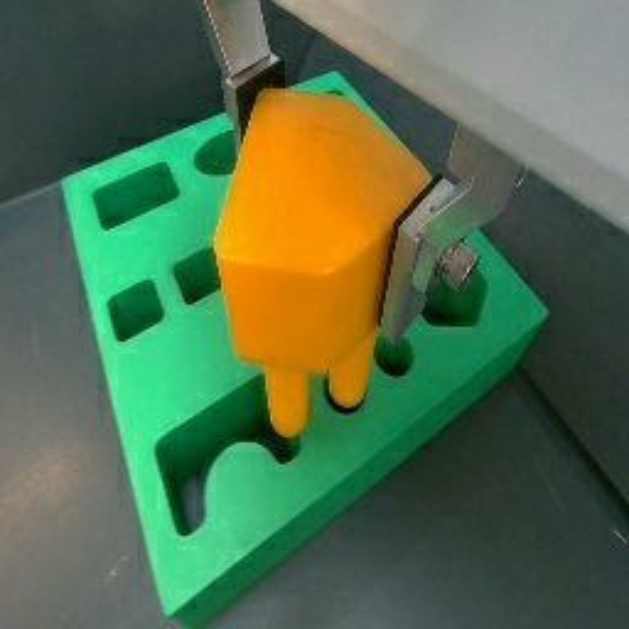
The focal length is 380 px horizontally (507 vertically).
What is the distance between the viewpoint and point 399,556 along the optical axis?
207 mm

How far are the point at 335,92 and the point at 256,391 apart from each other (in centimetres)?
21.5

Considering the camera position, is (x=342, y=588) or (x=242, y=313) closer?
(x=242, y=313)

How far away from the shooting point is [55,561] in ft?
0.664

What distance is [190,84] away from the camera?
356mm

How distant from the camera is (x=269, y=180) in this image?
0.389 feet

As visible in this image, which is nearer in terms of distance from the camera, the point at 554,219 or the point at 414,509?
the point at 414,509

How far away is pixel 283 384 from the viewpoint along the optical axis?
0.148 meters

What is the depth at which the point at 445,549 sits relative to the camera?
20.9 cm

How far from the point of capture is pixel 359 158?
12.6 centimetres

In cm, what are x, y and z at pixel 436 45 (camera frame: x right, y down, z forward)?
(2.3, -3.7, 6.9)

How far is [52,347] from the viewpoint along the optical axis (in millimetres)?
261

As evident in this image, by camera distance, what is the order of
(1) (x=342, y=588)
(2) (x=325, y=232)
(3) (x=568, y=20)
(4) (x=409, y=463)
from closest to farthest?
(3) (x=568, y=20)
(2) (x=325, y=232)
(1) (x=342, y=588)
(4) (x=409, y=463)

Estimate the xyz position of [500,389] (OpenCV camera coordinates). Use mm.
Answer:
(128, 37, 254)

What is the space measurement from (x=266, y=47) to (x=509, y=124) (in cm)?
10.8

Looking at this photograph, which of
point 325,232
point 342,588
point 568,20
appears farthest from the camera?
point 342,588

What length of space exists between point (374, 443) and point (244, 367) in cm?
7.2

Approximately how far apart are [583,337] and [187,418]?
23.4 cm

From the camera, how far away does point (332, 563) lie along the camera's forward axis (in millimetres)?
205

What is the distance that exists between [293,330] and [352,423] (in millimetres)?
84

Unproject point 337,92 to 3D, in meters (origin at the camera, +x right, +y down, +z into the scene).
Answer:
(0.026, -0.142, 0.324)

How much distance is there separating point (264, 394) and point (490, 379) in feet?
0.453
